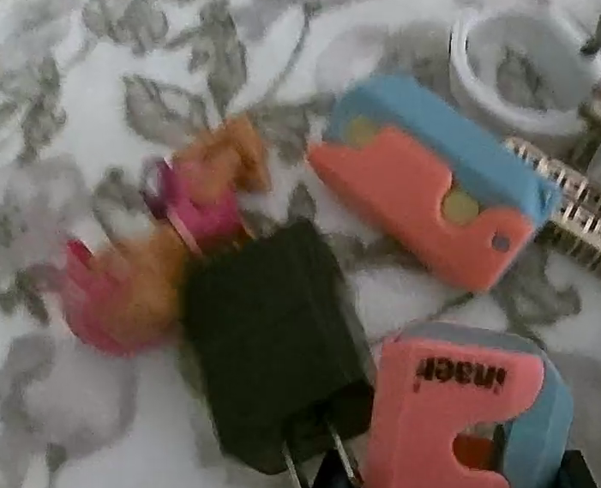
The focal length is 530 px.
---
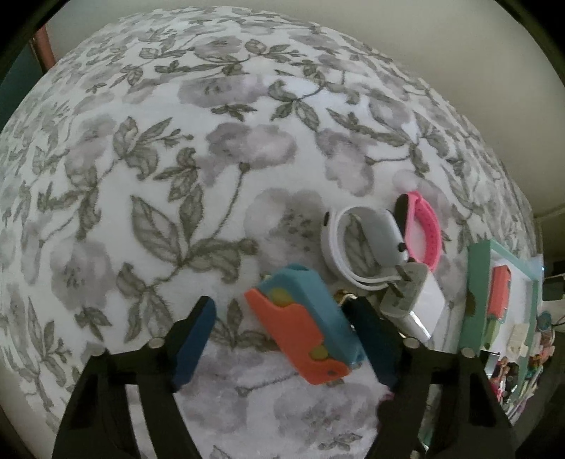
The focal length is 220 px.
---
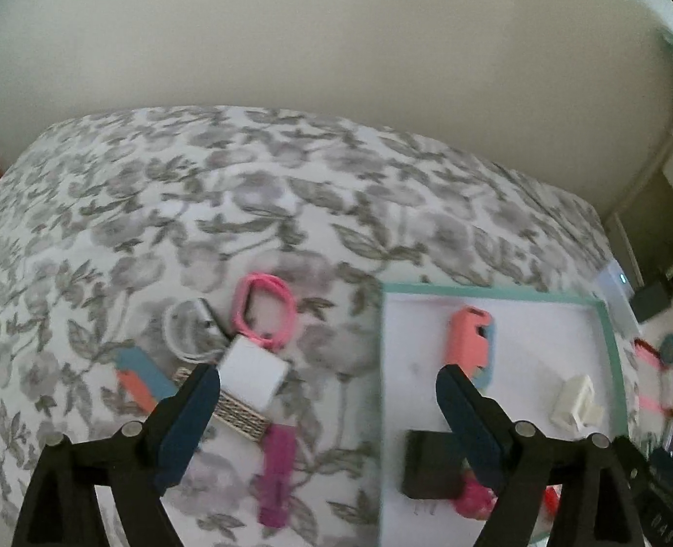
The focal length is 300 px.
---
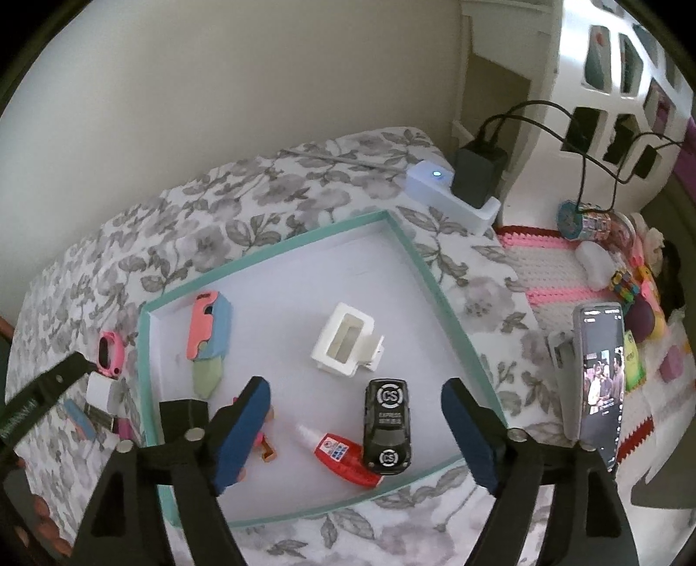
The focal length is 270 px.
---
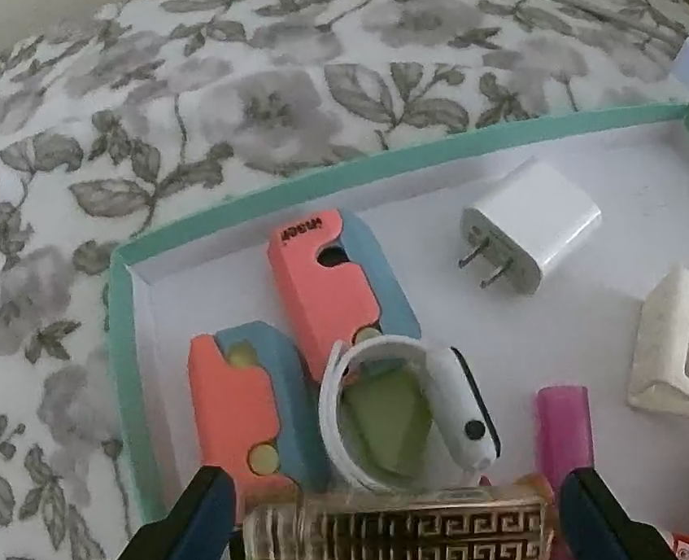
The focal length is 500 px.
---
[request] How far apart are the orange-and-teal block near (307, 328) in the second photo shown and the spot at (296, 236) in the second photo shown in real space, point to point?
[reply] 60 mm
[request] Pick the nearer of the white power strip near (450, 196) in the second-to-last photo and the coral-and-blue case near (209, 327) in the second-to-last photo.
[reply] The coral-and-blue case
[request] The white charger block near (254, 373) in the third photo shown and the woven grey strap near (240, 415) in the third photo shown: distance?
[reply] 34 mm
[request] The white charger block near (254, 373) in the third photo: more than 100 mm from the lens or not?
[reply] Yes
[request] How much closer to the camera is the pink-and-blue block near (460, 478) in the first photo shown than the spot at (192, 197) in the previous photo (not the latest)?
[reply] 291 mm
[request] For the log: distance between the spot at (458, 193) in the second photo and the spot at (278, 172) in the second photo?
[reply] 207 mm
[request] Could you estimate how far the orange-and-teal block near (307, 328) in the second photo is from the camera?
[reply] 101 mm
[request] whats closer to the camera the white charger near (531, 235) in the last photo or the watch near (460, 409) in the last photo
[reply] The watch
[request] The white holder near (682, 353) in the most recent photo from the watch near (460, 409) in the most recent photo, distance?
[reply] 87 mm
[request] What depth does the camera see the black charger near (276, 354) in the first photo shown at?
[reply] 107 mm
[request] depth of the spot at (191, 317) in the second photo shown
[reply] 89 mm
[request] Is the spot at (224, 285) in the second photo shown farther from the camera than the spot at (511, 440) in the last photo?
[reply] No
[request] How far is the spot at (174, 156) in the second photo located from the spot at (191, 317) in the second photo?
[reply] 114 mm
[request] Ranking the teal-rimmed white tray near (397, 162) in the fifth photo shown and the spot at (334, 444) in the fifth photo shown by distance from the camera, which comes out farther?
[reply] The teal-rimmed white tray near (397, 162) in the fifth photo shown
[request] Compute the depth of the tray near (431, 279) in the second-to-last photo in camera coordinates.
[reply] 221 mm
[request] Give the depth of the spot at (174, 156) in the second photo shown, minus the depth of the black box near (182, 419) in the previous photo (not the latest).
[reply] -34 mm
